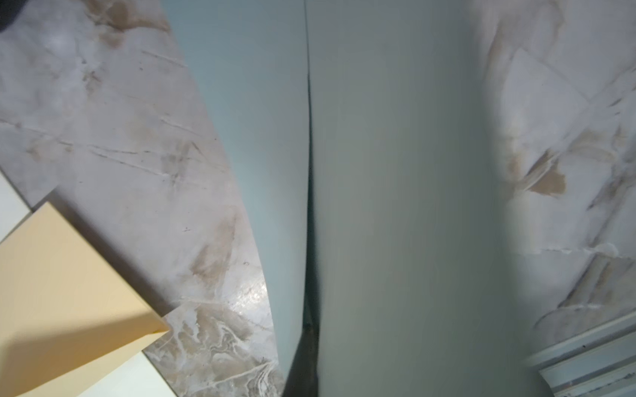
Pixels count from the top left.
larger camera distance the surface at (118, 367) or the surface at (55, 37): the surface at (118, 367)
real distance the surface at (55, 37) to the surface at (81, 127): 4.4 centimeters
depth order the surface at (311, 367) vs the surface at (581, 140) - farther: the surface at (581, 140)
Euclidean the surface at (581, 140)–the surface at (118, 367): 35.8 centimeters
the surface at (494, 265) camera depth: 16.9 centimeters
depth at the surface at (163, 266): 18.0 centimeters
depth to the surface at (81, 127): 15.1 centimeters
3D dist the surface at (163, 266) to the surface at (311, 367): 15.0 centimeters
